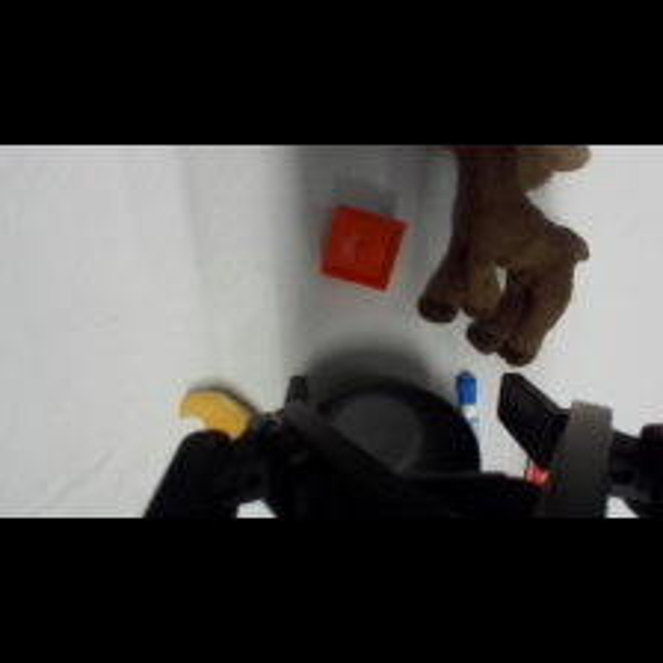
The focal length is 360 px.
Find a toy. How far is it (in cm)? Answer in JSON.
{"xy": [362, 250], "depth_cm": 28.5}
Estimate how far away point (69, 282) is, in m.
0.337
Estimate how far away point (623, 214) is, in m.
0.328
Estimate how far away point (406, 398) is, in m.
0.360
